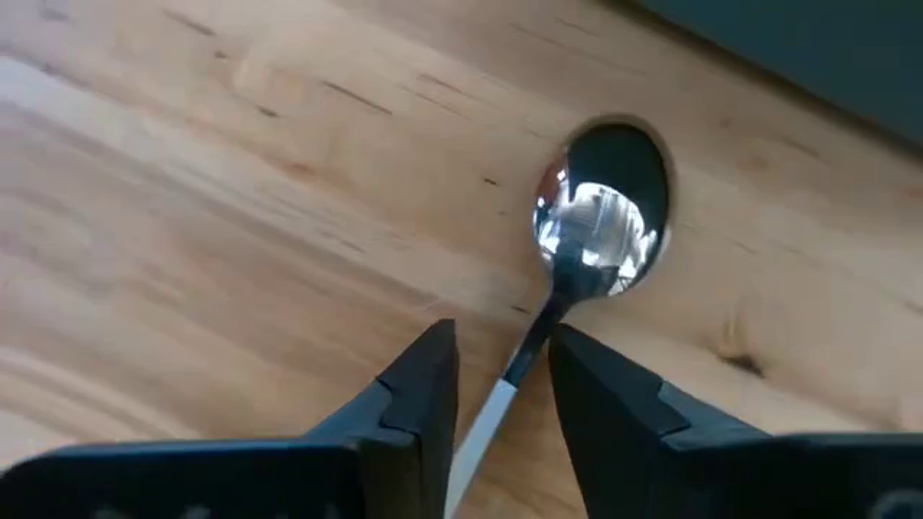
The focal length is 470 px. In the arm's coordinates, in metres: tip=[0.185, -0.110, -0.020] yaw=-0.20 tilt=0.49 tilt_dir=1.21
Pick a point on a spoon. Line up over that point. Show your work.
Spoon: pixel (584, 251)
Going straight down, the gripper lands at: (515, 338)
Error right in the picture ≈ 0.013 m
Error up in the picture ≈ 0.019 m
Picture right, in the arm's axes = (cos(yaw), sin(yaw)) = (cos(-0.20), sin(-0.20)) = (0.980, -0.199)
Picture up, in the arm's axes = (-sin(yaw), cos(yaw)) = (0.199, 0.980)
Move = error right · picture right + error up · picture up = 0.013 · (0.980, -0.199) + 0.019 · (0.199, 0.980) = (0.017, 0.016) m
Target = tip + move = (0.185, -0.110) + (0.017, 0.016) = (0.202, -0.094) m
Length of the move = √(0.017² + 0.016²) = 0.023 m
Lined up before the move (within 0.02 m)? 0.023 ≥ 0.02, so no
